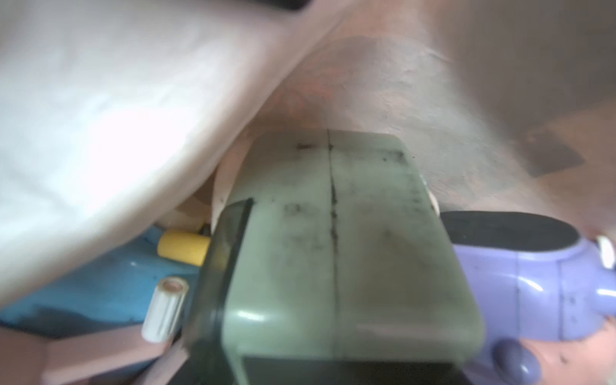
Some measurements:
estimated depth of the spot at pixel (482,257)	0.085 m
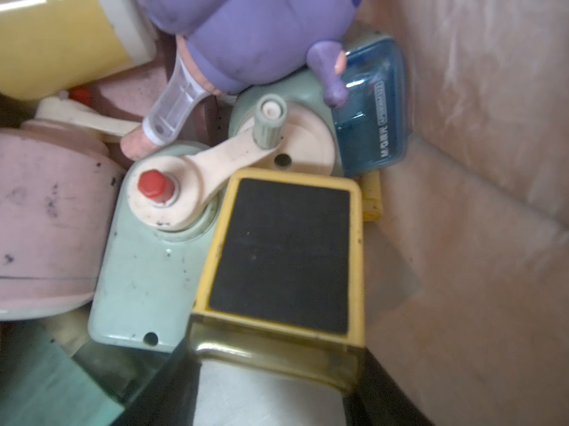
estimated depth of the spot at pixel (196,376)	0.084 m
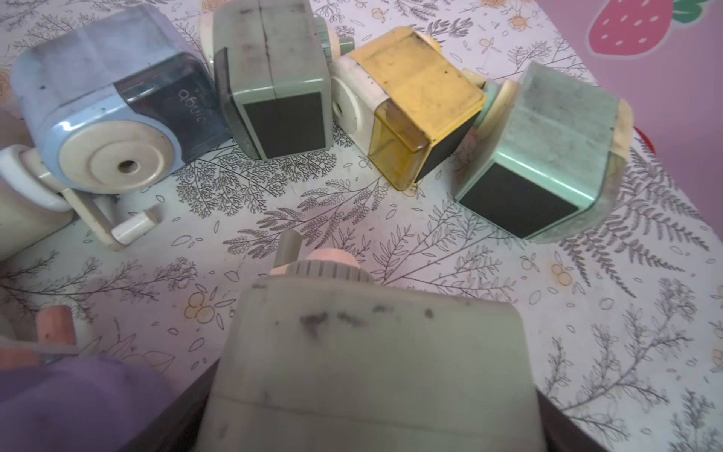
estimated depth of the spot at pixel (169,238)	0.155 m
